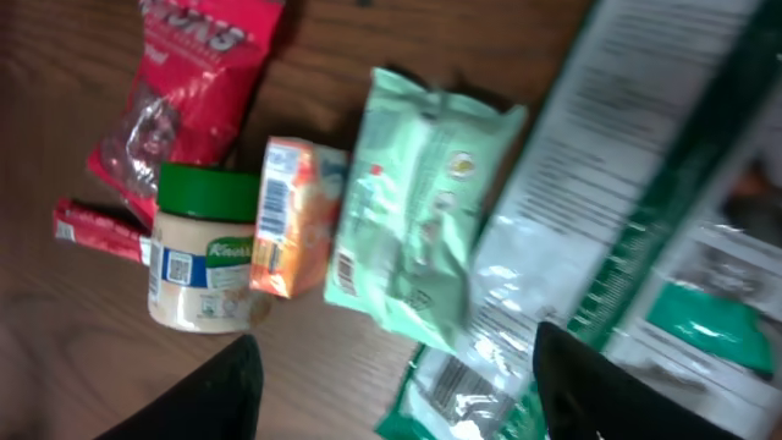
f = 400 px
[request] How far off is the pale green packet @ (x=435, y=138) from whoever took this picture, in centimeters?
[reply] roughly 18.7 centimeters
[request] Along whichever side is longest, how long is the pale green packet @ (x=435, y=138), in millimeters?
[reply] roughly 122 millimeters
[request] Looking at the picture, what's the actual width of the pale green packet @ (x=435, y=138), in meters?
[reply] roughly 0.066 meters
